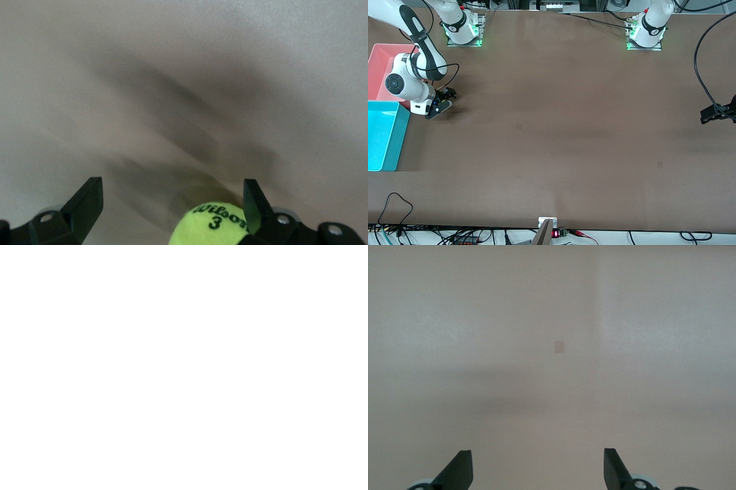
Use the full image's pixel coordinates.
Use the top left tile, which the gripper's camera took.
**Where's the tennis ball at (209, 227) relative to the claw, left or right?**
Right.

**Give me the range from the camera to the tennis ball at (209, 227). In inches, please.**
5.8 in.

